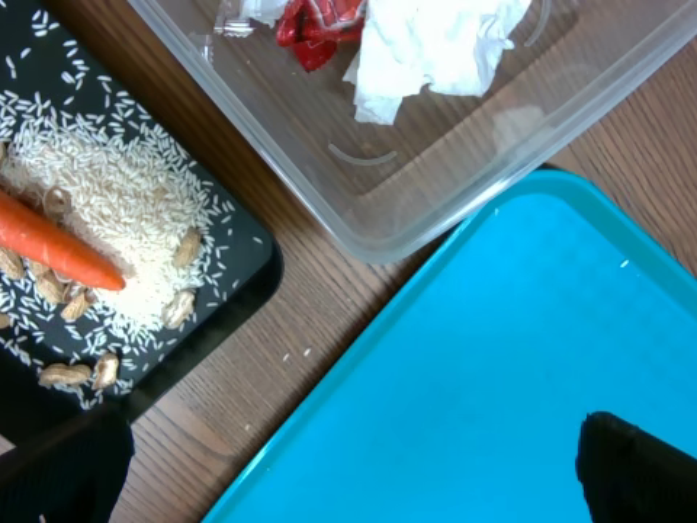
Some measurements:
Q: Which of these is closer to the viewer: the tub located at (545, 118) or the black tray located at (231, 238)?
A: The tub
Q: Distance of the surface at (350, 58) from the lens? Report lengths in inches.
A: 9.9 in
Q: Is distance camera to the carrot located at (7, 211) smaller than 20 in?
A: Yes
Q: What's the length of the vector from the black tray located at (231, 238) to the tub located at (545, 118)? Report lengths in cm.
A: 17.6 cm
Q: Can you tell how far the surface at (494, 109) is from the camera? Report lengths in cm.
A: 26.3 cm
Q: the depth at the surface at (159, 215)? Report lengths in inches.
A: 10.3 in
